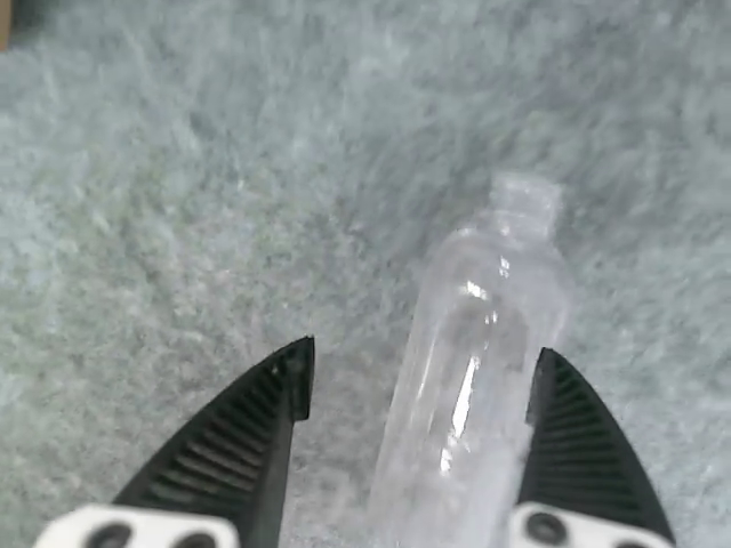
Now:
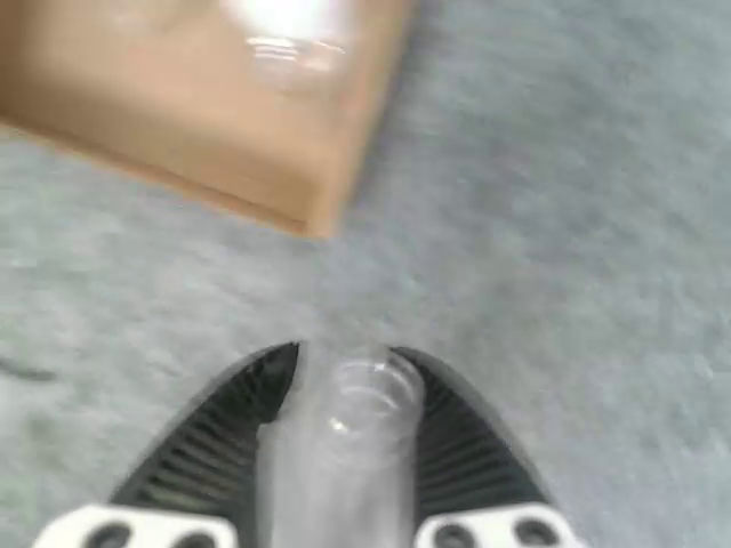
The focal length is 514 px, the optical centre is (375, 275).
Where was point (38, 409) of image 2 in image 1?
out of view
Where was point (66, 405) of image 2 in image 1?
out of view
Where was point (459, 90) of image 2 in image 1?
out of view
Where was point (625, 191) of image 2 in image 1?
out of view
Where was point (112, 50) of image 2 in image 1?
out of view
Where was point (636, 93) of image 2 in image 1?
out of view
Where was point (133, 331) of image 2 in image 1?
out of view
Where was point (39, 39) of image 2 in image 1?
out of view
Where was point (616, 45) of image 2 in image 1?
out of view
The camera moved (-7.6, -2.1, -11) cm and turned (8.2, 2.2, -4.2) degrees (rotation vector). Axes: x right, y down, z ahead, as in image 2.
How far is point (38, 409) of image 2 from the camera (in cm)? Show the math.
In image 1: out of view, so can't triangulate
Estimated depth ≈ 25.1 cm
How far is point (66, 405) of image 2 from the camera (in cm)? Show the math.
In image 1: out of view, so can't triangulate
Estimated depth ≈ 25.2 cm
